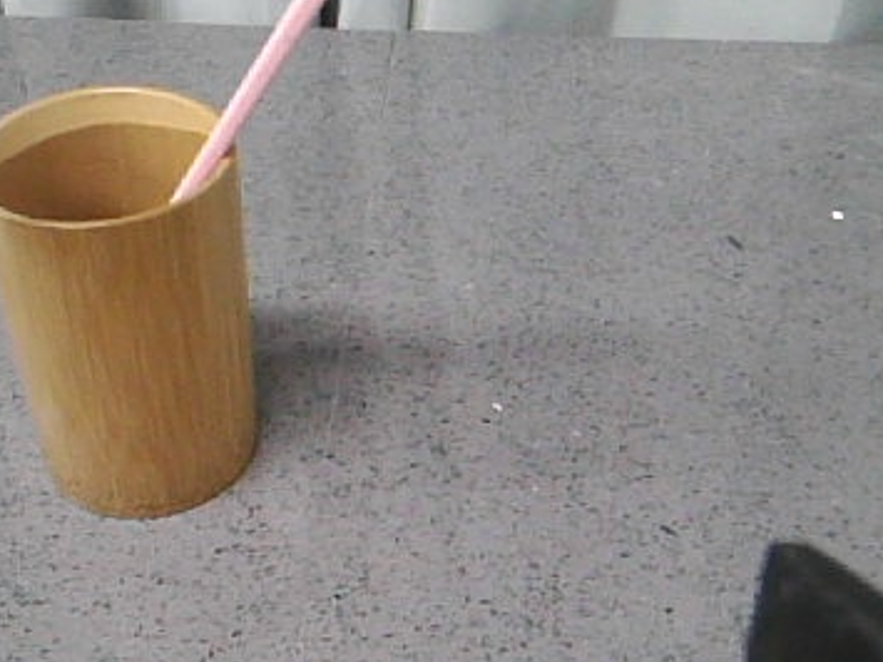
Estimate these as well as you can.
What is the distance between the camera and the bamboo cup seen at x=120, y=287?
A) 14.1in
B) 7.5in
A)
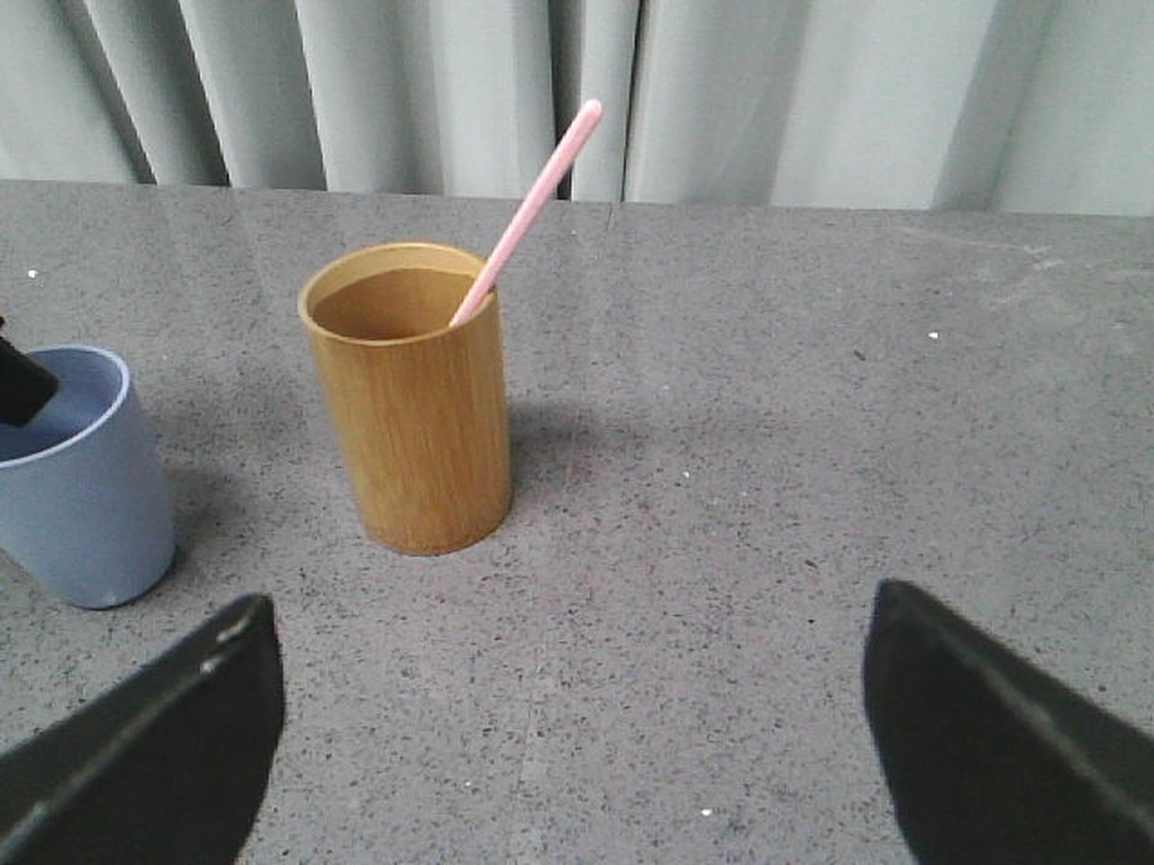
What is the distance between the camera and the blue cup seen at x=85, y=505?
A) 14.2in
B) 9.7in
A)
